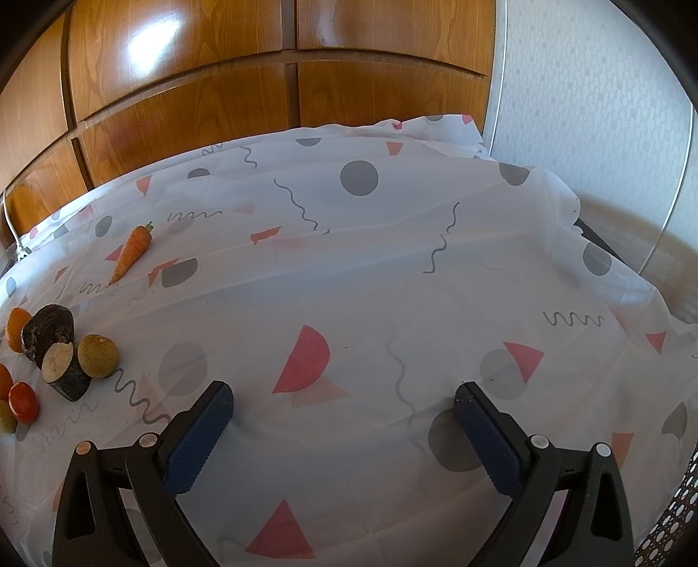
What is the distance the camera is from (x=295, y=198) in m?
0.218

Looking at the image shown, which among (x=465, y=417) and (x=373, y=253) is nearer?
(x=465, y=417)

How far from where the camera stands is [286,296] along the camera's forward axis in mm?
150

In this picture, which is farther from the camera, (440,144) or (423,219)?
(440,144)

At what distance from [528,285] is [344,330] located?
0.136 meters

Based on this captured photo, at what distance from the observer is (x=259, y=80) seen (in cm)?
28.1

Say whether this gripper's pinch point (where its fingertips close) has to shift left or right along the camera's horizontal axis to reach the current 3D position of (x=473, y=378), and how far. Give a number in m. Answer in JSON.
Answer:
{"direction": "right", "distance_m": 0.062}

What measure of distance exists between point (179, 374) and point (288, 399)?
0.197 feet

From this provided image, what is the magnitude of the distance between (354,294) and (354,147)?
213 millimetres

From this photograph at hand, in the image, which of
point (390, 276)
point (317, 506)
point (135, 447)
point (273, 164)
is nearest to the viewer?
point (135, 447)

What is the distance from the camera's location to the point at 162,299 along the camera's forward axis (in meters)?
0.149

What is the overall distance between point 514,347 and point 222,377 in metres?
0.154

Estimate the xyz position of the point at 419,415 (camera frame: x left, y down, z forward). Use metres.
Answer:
(-0.032, 0.047, 0.104)

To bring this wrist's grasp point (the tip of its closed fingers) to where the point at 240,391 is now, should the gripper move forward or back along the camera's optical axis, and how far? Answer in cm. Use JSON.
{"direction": "back", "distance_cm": 1.8}

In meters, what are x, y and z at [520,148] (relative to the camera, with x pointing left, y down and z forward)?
(-0.340, -0.299, 0.364)

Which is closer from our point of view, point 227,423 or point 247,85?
point 227,423

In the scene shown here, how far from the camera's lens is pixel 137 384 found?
0.357ft

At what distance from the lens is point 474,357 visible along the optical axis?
0.123 metres

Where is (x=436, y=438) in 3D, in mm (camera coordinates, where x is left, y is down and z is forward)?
(-39, 55, 96)

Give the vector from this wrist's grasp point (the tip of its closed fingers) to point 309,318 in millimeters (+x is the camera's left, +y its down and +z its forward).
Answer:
(18, -29, 11)

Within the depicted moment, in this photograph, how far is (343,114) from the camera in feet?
1.173

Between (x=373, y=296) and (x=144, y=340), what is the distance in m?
0.140

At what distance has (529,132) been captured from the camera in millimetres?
327

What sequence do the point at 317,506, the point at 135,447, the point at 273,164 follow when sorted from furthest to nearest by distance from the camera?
the point at 273,164, the point at 317,506, the point at 135,447

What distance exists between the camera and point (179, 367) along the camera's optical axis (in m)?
0.118

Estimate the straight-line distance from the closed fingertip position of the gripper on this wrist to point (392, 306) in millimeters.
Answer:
46

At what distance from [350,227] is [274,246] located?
0.192 ft
